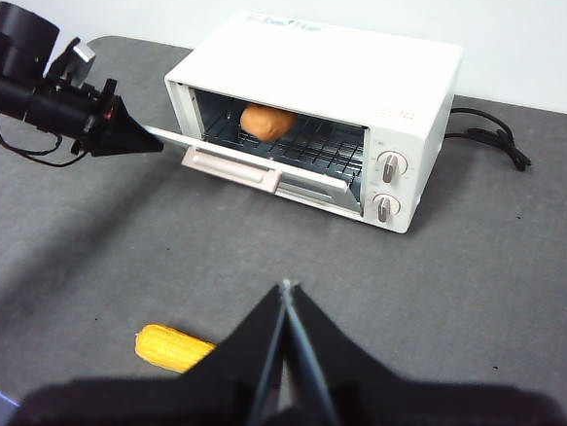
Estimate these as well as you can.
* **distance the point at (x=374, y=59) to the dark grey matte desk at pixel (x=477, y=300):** 34.7 cm.
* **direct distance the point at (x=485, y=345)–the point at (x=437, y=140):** 27.6 cm.
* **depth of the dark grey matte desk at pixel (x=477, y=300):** 57.3 cm.
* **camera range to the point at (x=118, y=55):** 105.3 cm.
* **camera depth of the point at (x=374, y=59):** 59.3 cm.
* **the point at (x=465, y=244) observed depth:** 63.1 cm.
